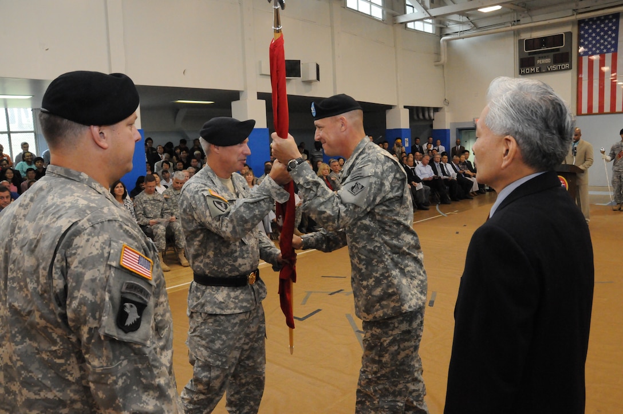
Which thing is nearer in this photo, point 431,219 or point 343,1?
point 431,219

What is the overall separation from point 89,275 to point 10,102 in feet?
36.9

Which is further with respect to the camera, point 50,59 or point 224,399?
point 50,59

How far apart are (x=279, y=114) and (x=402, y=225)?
0.79m

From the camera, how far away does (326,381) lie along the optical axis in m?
3.28

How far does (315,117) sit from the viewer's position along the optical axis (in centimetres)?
256

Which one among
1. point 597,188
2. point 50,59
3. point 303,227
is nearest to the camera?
point 50,59

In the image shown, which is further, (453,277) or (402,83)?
(402,83)

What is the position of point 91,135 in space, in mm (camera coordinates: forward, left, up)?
(1227, 564, 183)

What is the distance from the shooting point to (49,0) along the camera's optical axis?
7043mm

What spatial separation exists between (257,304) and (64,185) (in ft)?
4.62

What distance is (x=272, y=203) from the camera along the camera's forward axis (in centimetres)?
218

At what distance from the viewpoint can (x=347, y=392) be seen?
10.2 feet

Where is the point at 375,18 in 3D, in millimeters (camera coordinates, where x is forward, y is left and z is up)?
(13828, -1843, 5438)

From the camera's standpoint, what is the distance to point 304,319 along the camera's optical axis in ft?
14.6

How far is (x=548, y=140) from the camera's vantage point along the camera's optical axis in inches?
47.5

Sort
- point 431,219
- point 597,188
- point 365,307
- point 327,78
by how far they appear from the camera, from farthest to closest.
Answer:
1. point 597,188
2. point 327,78
3. point 431,219
4. point 365,307

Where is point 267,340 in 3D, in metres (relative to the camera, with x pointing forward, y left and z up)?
(4.02, 0.37, -1.12)

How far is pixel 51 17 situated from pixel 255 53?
4094 mm

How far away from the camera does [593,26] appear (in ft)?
46.2

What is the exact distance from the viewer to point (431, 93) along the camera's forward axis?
54.6 ft

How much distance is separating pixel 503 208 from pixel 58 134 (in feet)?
3.77

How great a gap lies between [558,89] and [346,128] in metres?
14.6
